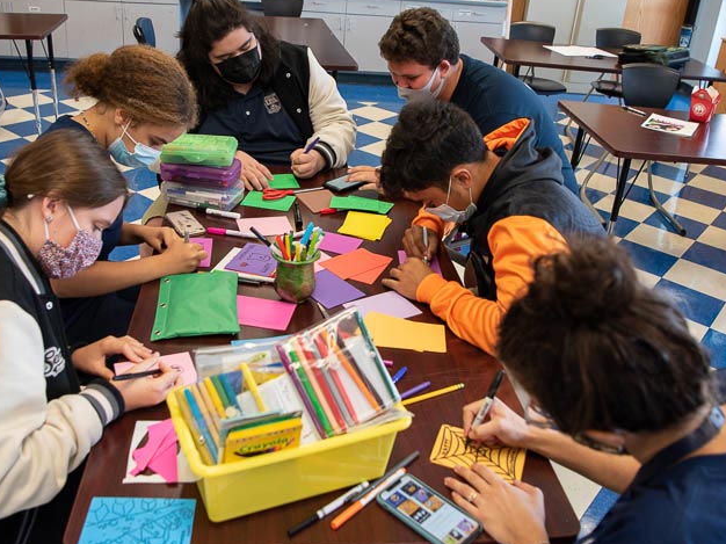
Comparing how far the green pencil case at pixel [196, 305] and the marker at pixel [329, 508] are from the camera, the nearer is the marker.
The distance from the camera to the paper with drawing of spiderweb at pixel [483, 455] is 1226 mm.
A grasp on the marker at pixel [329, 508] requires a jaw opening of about 11 mm.
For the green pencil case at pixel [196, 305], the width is 141 mm.
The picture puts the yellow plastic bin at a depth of 1090 mm.
